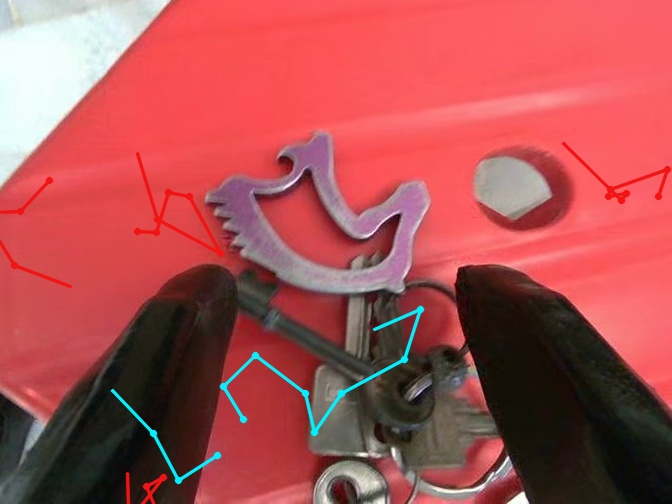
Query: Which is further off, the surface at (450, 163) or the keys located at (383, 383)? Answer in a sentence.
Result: Of the surface at (450, 163) and the keys located at (383, 383), the more remote from the camera is the surface at (450, 163).
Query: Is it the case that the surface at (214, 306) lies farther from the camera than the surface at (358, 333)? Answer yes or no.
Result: no
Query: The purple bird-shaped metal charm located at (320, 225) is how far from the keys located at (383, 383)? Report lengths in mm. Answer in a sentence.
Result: The vector from the keys located at (383, 383) to the purple bird-shaped metal charm located at (320, 225) has a length of 46 millimeters.
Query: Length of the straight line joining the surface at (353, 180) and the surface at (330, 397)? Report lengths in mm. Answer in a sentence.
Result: Measured point to point, the surface at (353, 180) and the surface at (330, 397) are 60 millimeters apart.
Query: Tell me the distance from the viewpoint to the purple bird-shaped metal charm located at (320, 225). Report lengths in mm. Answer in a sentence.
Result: The camera sees the purple bird-shaped metal charm located at (320, 225) at a depth of 119 millimeters.
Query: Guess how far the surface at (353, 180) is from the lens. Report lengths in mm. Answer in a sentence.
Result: The distance between the lens and the surface at (353, 180) is 124 millimeters.
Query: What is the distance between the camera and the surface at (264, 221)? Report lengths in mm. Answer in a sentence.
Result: The camera is separated from the surface at (264, 221) by 114 millimeters.
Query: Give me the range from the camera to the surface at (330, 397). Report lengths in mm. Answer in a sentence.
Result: The range from the camera to the surface at (330, 397) is 106 millimeters.
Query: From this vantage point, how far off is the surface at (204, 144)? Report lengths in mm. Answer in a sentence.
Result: The surface at (204, 144) appears at a camera distance of 124 millimeters.
